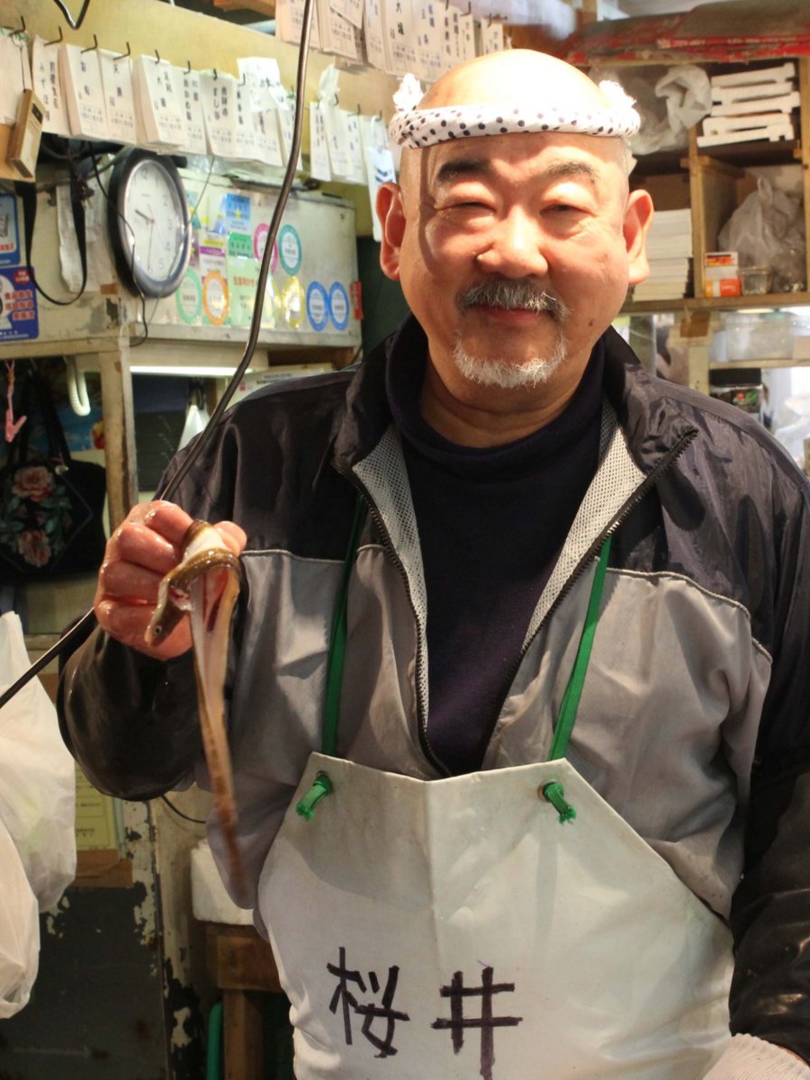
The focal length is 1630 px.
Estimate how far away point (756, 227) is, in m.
4.80
